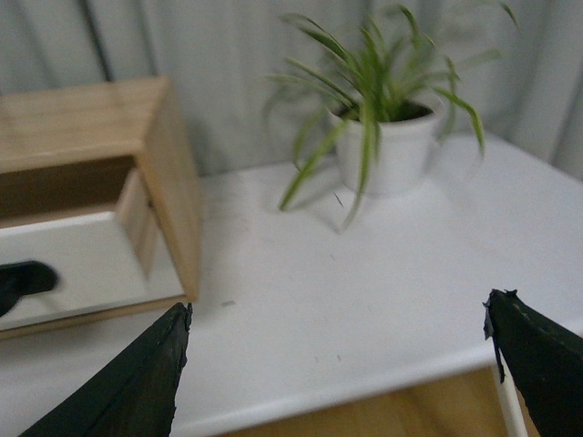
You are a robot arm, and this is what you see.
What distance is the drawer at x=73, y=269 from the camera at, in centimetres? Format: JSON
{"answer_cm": 26.3}
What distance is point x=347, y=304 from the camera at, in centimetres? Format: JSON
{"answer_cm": 42.6}
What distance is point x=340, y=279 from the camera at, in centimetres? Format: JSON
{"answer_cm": 46.0}
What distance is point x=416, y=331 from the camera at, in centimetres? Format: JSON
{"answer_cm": 38.7}
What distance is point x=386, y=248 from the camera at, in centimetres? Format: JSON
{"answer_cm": 50.3}
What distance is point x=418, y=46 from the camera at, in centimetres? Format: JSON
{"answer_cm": 56.5}
